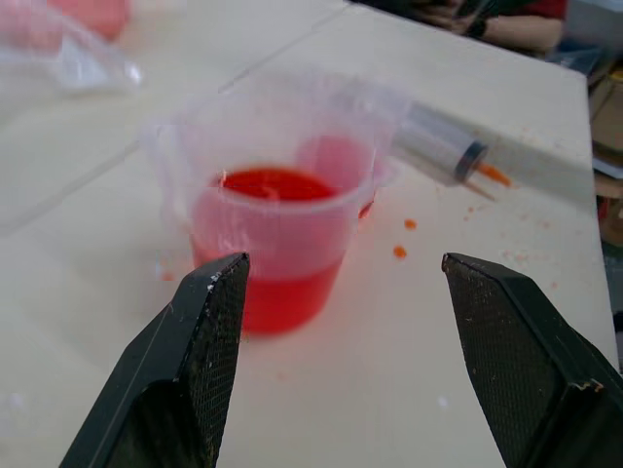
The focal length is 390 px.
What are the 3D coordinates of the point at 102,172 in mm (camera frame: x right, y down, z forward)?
(-158, -49, 289)

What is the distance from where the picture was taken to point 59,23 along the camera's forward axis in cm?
32.9

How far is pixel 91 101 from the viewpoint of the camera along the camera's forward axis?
0.34m

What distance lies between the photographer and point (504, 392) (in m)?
0.07

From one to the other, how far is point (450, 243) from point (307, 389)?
0.521 ft

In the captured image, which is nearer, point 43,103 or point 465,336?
point 465,336

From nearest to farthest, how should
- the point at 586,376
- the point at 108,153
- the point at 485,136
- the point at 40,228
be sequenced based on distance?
the point at 586,376
the point at 40,228
the point at 108,153
the point at 485,136

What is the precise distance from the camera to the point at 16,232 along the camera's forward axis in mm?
242

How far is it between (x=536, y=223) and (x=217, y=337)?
0.33 meters

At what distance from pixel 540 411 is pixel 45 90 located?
1.338 ft

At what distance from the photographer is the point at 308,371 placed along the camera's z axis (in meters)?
0.21

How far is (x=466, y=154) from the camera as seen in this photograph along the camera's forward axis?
1.088 feet

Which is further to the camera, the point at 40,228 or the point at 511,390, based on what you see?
the point at 40,228

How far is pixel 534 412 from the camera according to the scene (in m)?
0.06

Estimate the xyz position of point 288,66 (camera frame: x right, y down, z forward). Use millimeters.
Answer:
(-26, -197, 445)

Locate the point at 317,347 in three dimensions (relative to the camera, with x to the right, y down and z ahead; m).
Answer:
(0.004, 0.063, 0.218)

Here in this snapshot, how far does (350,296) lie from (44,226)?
0.670 ft

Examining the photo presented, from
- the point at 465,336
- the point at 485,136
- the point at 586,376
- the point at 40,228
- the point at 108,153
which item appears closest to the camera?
the point at 586,376

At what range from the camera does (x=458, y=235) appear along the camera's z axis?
0.978ft

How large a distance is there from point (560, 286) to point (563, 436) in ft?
0.85

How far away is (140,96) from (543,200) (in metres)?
0.39

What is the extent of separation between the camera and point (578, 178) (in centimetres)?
37.9
